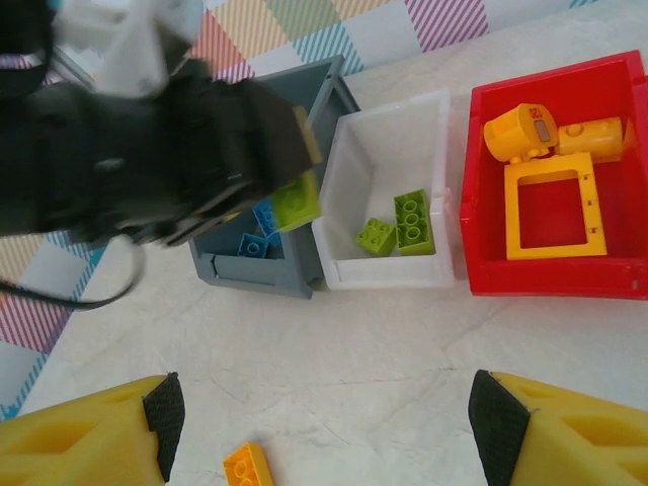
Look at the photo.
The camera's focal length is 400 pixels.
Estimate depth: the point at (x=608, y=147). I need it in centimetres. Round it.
Looks like 32 centimetres.
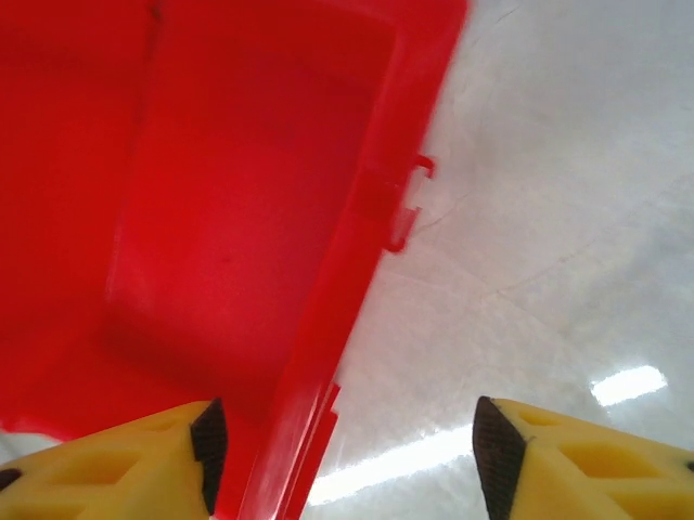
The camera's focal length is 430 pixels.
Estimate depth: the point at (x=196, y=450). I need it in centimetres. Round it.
Looks like 8 centimetres.
